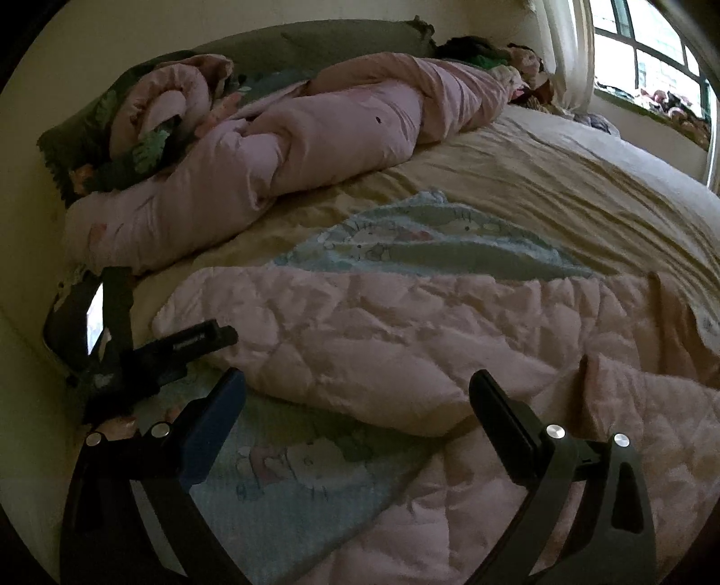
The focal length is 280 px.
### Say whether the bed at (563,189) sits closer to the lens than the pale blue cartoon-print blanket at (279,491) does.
No

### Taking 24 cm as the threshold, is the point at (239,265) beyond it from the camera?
Yes

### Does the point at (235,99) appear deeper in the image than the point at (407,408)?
Yes

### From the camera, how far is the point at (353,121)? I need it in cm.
About 46.1 cm

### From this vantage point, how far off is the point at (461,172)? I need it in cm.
About 51.5 cm

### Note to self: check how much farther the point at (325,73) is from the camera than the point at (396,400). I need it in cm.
About 39.6 cm

